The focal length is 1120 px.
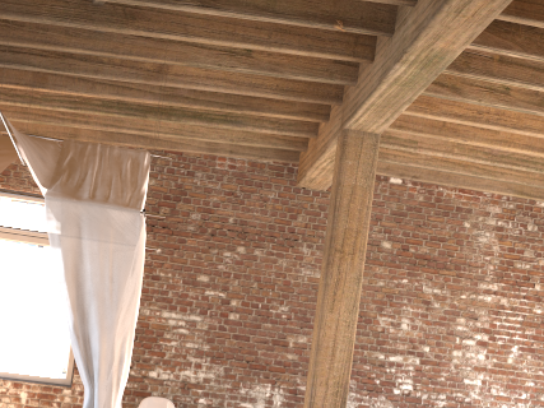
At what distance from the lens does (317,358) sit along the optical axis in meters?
8.45

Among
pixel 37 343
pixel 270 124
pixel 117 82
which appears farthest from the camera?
pixel 37 343

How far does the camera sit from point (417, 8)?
22.0 feet

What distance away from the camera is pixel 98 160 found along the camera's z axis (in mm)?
8269

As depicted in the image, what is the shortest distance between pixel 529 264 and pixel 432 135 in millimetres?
2536

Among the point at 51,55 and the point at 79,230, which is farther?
the point at 51,55

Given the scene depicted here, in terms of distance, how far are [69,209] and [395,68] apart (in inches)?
90.4

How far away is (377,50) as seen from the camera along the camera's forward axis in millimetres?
7813

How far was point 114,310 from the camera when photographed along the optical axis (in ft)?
24.4

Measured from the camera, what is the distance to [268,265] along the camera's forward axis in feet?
36.7

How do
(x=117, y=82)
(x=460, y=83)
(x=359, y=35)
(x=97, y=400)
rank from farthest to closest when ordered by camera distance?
(x=117, y=82)
(x=460, y=83)
(x=359, y=35)
(x=97, y=400)

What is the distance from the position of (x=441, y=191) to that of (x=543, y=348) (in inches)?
76.2

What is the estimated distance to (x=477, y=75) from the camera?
7.96 metres

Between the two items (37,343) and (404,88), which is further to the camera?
(37,343)

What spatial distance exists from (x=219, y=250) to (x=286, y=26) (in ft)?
12.3

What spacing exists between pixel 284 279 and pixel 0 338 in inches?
110

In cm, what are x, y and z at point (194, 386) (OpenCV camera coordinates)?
(-76, 178, 1089)

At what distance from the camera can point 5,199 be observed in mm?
11061

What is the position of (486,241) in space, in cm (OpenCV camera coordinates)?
(220, 38, 1150)

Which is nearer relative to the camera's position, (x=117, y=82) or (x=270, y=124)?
(x=117, y=82)

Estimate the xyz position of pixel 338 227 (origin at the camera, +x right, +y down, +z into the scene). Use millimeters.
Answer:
(507, 181, 8631)

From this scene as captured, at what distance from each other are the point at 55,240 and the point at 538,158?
4906 millimetres

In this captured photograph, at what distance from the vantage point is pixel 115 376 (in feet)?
24.4
